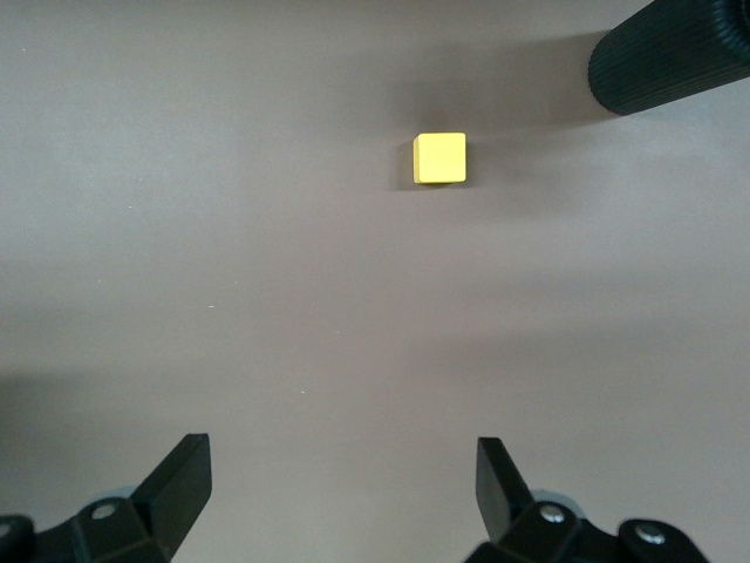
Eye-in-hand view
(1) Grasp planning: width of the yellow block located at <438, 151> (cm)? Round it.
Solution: 5
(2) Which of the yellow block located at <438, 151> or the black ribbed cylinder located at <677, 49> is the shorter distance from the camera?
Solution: black ribbed cylinder
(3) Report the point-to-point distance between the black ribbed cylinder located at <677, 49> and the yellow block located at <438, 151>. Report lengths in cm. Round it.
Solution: 22
